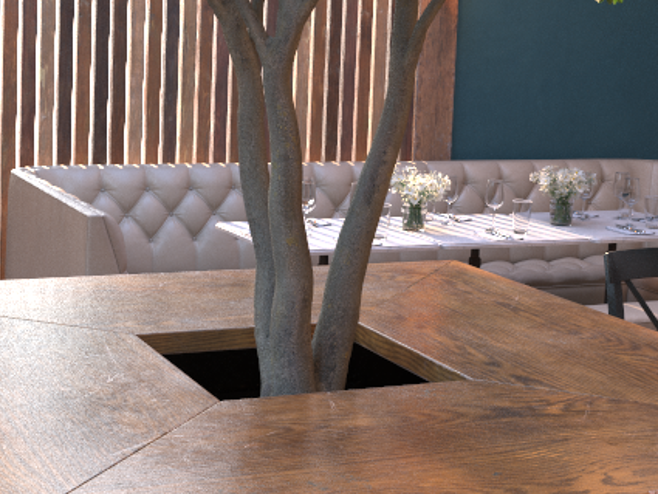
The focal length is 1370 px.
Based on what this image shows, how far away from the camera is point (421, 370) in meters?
2.85

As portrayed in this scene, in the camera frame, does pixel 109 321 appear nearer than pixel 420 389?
No

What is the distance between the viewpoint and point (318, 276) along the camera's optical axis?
362cm

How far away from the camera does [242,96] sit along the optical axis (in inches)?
110

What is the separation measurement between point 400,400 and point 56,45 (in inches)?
196

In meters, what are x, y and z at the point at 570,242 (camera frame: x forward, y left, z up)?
(6.48, -1.13, 0.03)

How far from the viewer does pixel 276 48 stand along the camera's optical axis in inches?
99.5

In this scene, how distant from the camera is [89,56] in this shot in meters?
7.06

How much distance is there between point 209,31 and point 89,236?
2.22 metres

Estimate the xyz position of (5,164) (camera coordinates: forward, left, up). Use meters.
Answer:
(6.98, 1.66, 0.42)

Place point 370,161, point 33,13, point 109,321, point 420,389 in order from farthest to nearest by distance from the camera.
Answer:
1. point 33,13
2. point 109,321
3. point 370,161
4. point 420,389

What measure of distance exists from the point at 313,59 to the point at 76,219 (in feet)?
8.01

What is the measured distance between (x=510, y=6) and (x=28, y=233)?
3.36 meters

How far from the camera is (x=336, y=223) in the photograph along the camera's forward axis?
262 inches

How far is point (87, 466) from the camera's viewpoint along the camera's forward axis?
6.82 feet

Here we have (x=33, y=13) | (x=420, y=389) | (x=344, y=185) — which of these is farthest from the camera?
(x=344, y=185)

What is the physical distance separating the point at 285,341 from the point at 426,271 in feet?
3.70

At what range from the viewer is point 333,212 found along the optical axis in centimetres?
754

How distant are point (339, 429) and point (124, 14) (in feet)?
16.9

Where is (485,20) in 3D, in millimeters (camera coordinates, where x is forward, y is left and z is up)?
(8079, -928, 1343)

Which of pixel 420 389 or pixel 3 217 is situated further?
pixel 3 217

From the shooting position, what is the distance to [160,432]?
2.26 m

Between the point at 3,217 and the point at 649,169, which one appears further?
the point at 649,169
